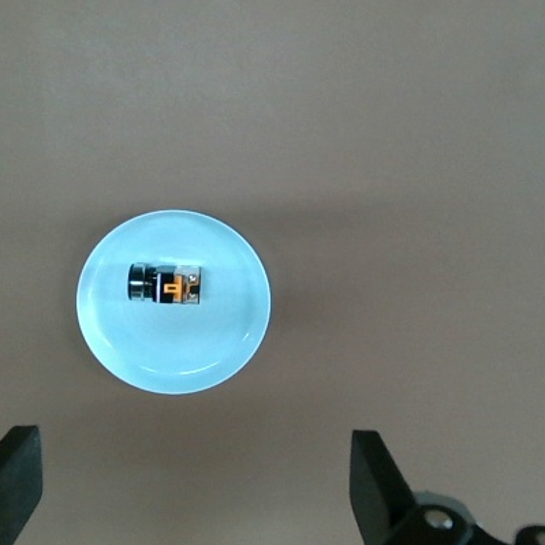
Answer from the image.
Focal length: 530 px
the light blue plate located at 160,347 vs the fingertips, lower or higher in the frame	higher
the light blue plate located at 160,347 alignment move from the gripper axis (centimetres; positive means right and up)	-6.1, -7.9
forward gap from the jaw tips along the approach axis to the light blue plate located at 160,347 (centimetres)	36.1
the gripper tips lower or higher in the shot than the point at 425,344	lower
